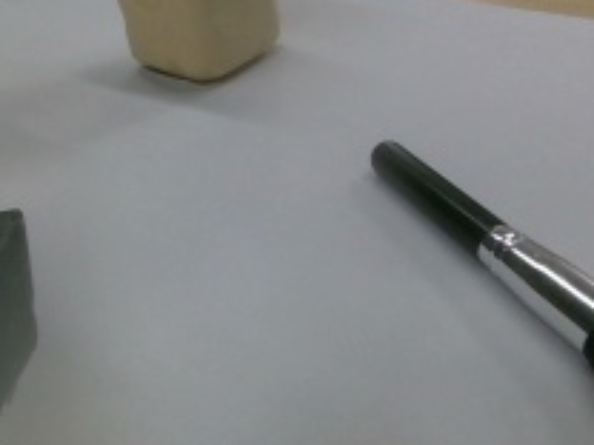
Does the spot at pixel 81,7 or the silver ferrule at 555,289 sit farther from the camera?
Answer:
The spot at pixel 81,7.
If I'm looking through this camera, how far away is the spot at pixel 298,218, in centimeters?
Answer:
26.7cm.
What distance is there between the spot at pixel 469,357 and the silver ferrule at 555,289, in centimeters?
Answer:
3.5cm.
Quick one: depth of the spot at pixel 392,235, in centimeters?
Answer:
25.4cm.
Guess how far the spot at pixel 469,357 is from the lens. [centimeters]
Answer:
20.4cm.
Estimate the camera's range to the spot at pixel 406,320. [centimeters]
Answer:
21.8cm.
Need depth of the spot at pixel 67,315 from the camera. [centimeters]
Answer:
23.2cm.
